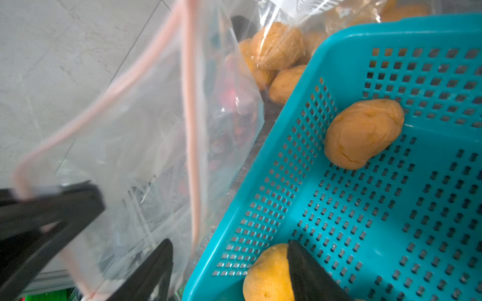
Input: 1 in: is the potato at (365, 128) wider than that? Answer yes or no.
Output: yes
Input: Compute the depth of the potato at (365, 128) in camera coordinates. Answer in inches.
Output: Close to 7.2 in.
Input: Find the depth of the basket at (385, 222). Answer in inches.
Output: Maybe 7.4 in.
